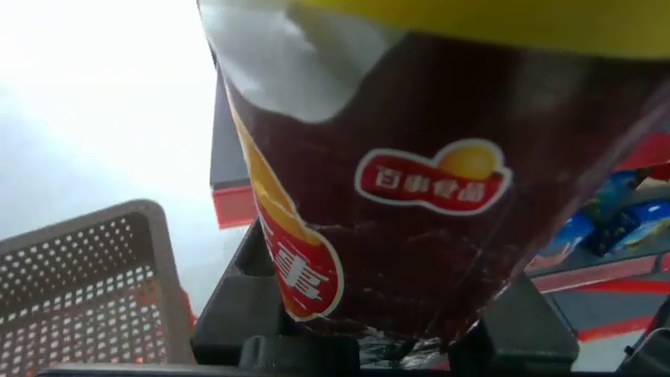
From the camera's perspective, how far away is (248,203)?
0.341m

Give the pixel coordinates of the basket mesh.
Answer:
(72, 283)

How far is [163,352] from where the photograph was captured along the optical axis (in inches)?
14.12

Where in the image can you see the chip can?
[419, 178]

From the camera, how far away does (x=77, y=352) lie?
35.6 cm
